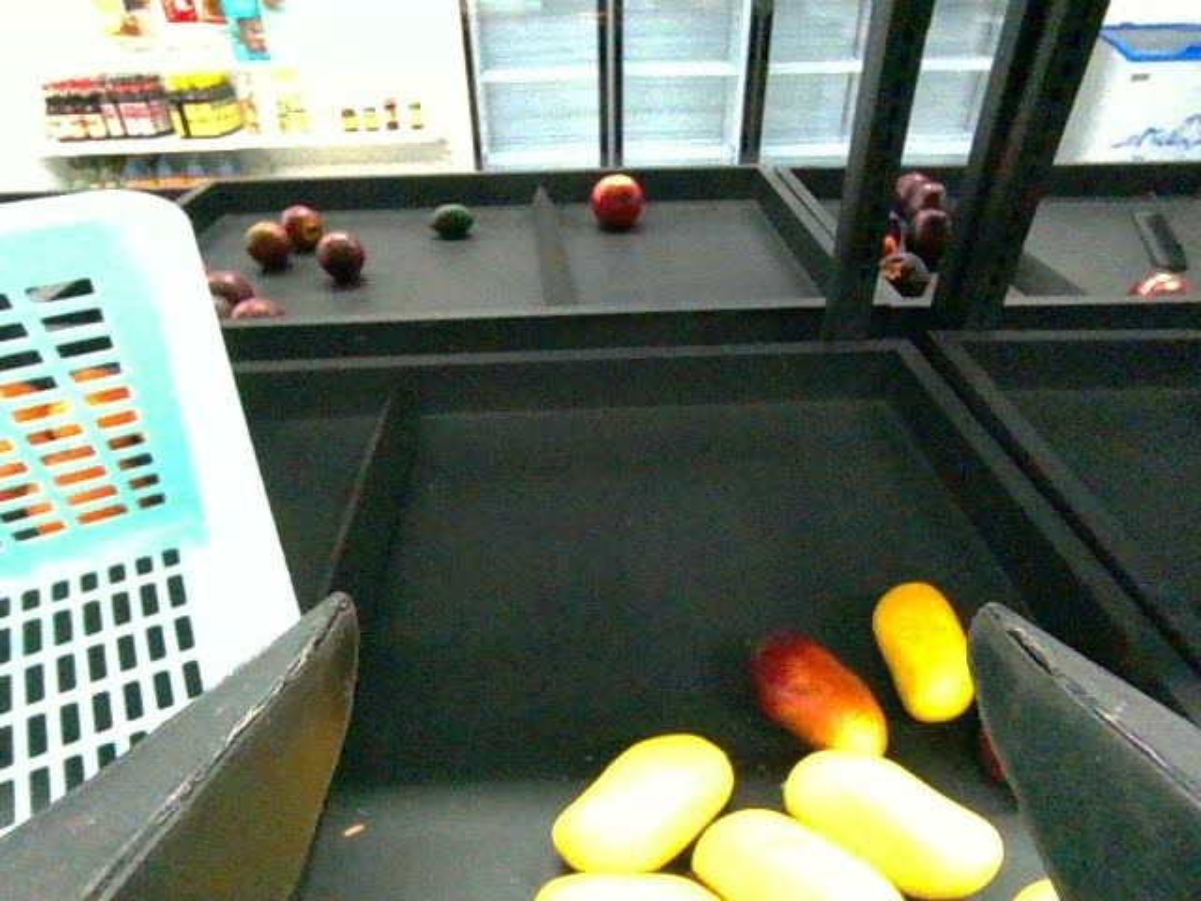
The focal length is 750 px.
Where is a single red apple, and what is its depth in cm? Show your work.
Location: (616, 199)
Edges: (590, 202), (644, 202)
Apparent size = 644 - 590 = 54 px
True size ≈ 10.4 cm
Depth = focal length * true size / apparent size = 750 * 10.4 / 54 = 144.4 cm
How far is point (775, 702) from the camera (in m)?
0.524
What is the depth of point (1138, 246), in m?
1.309
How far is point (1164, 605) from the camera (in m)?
0.530
